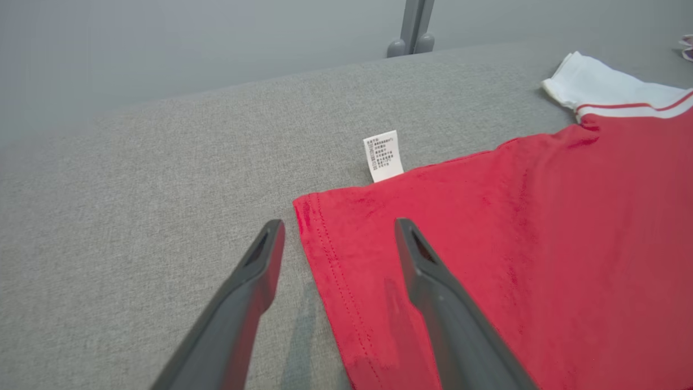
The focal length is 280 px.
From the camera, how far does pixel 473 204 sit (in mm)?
193

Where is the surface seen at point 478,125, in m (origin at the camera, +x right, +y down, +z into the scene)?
(0.117, -0.062, 0.247)

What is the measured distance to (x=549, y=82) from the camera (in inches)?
10.65

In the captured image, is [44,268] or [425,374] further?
[44,268]

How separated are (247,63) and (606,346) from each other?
24.99 inches

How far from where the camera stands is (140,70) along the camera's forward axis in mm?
509

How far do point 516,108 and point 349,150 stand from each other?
0.167 metres

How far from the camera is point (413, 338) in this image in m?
0.147

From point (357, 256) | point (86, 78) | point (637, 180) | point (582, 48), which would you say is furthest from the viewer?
point (86, 78)

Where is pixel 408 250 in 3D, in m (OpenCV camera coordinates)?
(0.020, 0.018, 0.086)

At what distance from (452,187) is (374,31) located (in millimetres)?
502

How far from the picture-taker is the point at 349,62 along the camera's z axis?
611 mm

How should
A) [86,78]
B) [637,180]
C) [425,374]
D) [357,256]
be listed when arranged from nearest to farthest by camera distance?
1. [425,374]
2. [357,256]
3. [637,180]
4. [86,78]

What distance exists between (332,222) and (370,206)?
2.9cm

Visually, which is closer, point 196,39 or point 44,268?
point 44,268

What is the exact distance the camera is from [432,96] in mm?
276

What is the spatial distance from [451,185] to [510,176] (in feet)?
0.146

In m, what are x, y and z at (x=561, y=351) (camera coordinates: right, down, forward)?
(0.118, 0.086, 0.143)

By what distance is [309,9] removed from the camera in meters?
0.513

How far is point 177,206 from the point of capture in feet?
0.668

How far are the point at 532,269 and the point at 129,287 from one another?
251 mm

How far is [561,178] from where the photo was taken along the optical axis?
0.666 ft

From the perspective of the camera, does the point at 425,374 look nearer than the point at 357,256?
Yes
